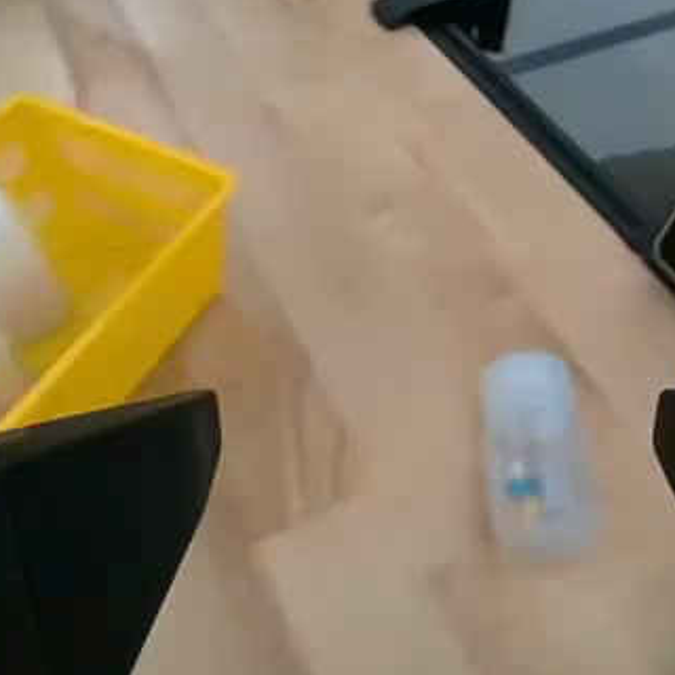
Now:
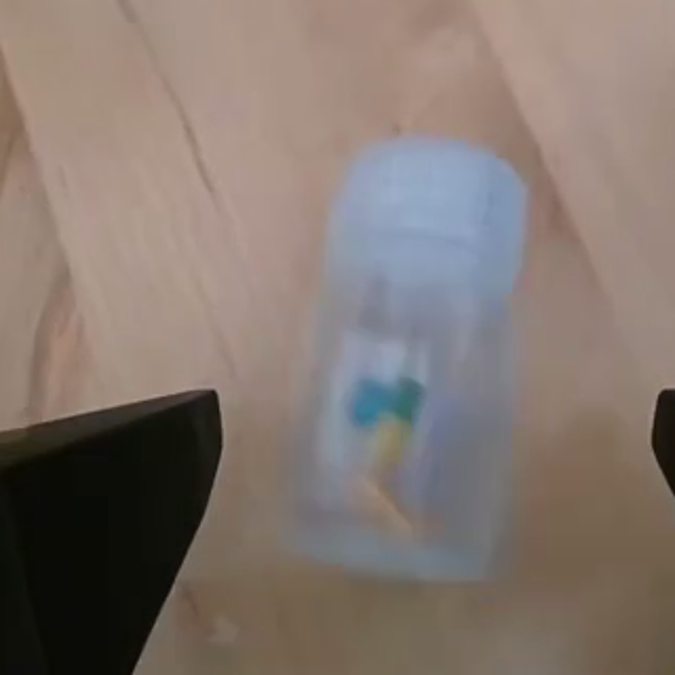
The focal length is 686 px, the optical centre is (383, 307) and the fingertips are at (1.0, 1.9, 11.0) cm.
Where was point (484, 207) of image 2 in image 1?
[551, 381]
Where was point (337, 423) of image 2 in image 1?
[502, 502]
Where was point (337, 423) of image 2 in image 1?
[502, 502]
